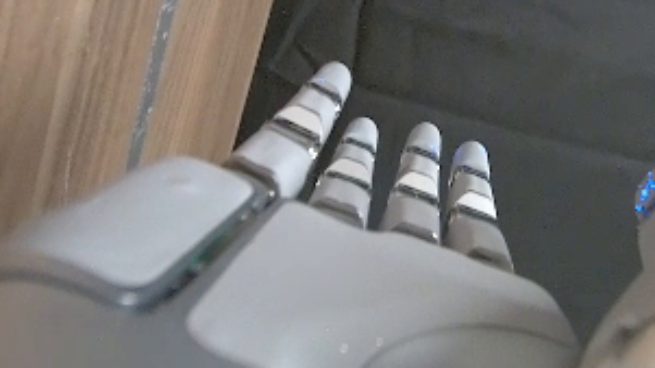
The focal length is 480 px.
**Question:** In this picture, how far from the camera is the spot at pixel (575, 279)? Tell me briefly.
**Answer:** Around 66.3 centimeters.

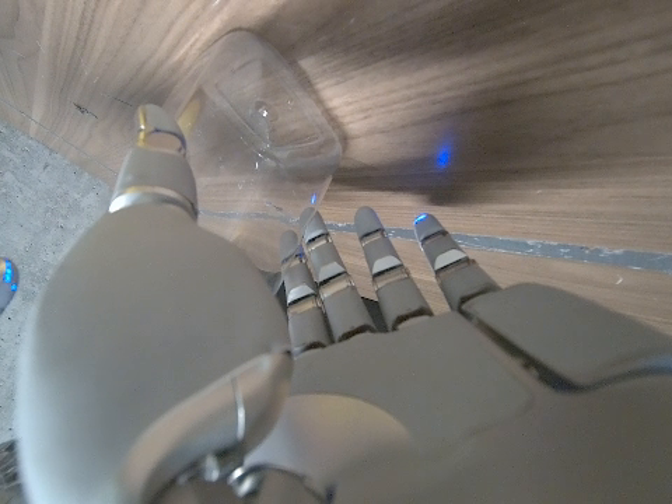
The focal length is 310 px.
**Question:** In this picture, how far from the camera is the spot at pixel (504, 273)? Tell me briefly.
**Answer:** Around 25.6 centimeters.

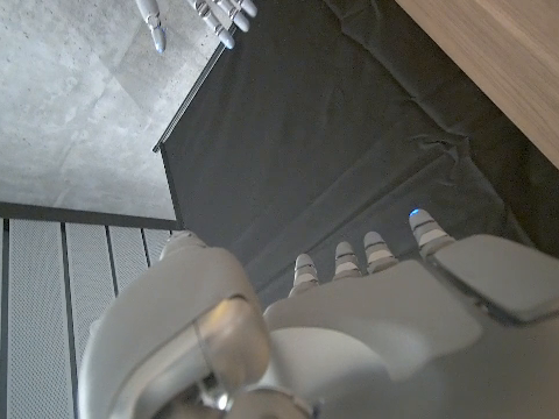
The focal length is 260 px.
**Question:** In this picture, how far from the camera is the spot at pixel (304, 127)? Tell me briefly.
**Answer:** Around 65.6 centimeters.

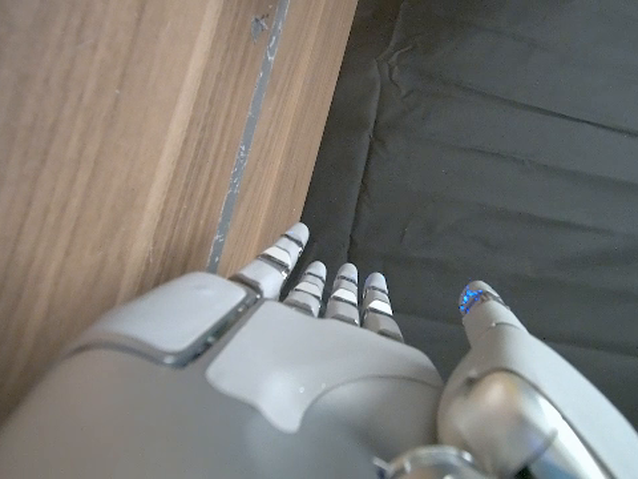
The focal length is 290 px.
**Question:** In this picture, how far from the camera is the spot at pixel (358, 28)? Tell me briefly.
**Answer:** Around 48.6 centimeters.

